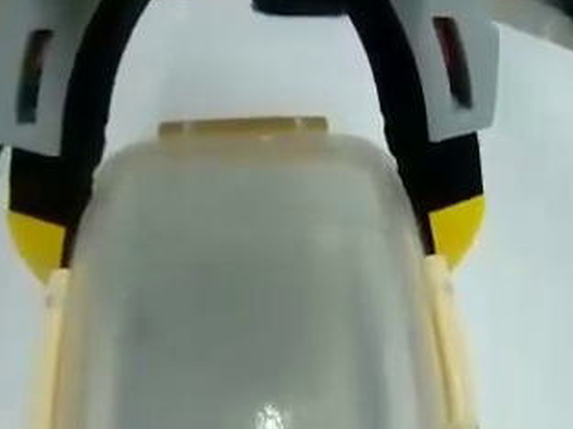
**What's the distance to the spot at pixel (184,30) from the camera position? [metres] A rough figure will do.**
0.34 metres

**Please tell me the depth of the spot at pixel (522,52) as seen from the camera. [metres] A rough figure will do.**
0.40 metres

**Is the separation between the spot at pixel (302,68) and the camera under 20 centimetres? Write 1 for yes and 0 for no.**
0

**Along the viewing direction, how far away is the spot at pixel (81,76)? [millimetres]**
83 millimetres

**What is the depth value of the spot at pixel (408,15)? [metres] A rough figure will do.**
0.08 metres

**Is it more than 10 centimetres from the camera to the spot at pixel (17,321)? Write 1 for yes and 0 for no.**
1

